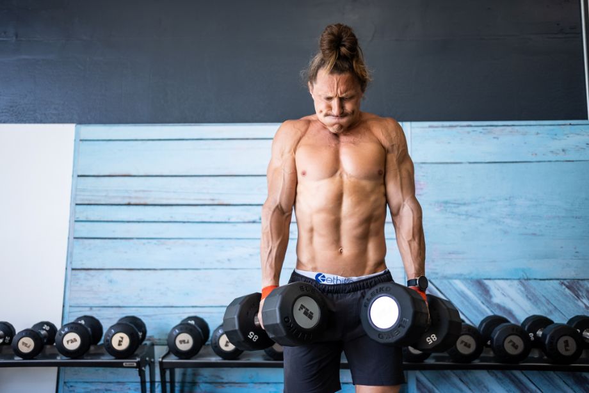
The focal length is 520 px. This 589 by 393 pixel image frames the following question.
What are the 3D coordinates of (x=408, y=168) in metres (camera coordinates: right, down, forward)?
(0.43, -0.11, 1.96)

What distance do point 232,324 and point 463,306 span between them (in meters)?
1.66

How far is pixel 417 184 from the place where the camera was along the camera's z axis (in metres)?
3.03

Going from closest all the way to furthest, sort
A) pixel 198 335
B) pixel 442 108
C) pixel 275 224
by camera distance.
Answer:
pixel 275 224 → pixel 198 335 → pixel 442 108

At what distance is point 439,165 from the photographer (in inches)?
119

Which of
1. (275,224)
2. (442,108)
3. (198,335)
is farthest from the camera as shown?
(442,108)

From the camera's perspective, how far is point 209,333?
2.80 metres

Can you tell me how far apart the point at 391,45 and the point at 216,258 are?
1.68 meters

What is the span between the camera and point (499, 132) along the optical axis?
3043mm

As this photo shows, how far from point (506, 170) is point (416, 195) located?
1.78 feet

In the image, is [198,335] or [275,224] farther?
[198,335]

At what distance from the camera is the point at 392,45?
10.4 ft

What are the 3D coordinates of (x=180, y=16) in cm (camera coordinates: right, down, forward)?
(-72, -113, 326)

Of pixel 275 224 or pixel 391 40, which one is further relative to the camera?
pixel 391 40

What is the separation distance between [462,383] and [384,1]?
7.62 ft

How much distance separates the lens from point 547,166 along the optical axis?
3020 mm

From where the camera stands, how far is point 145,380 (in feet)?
8.73

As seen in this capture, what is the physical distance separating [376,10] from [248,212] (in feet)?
4.88

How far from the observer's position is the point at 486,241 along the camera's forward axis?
9.80 feet

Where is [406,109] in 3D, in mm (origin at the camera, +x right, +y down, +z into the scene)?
(679, -527, 3135)

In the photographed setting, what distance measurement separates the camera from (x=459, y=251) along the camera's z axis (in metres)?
2.98

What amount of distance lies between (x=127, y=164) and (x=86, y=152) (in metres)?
0.27
